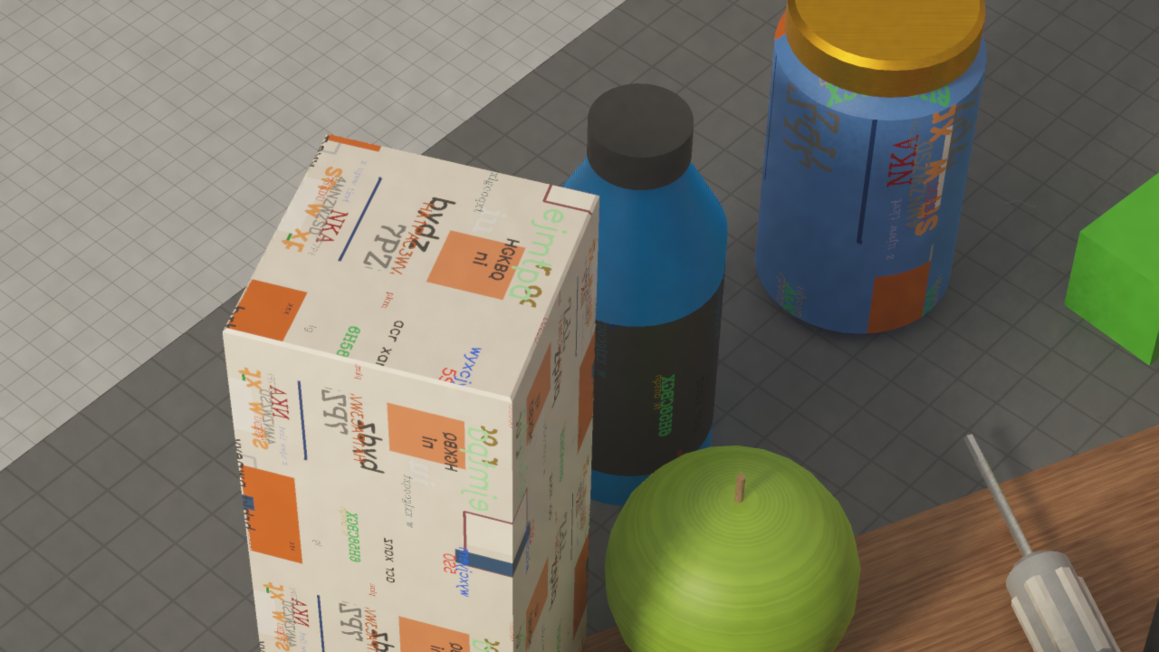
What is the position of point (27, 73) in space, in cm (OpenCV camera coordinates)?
(-39.2, -17.9, 196.9)

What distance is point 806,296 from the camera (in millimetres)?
905

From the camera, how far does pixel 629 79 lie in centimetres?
99.9

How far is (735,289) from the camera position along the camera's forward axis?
0.931 metres

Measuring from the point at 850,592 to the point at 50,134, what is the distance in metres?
1.238

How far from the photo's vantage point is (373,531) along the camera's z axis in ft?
2.297

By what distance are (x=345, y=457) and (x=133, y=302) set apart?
3.834 ft

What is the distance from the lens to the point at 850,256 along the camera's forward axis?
88.4 cm

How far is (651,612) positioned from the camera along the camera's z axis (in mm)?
781

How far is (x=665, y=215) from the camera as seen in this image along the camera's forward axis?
78.8 centimetres

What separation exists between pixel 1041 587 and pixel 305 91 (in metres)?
1.210

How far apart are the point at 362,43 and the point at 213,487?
3.788 feet

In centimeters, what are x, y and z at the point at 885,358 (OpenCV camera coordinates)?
(10.0, 1.1, 91.1)

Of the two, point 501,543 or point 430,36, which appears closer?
point 501,543

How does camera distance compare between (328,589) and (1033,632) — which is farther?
(1033,632)

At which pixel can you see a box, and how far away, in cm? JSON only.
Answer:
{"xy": [418, 408], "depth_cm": 65.8}

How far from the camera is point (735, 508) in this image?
78.0 centimetres

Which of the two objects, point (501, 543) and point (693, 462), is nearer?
point (501, 543)
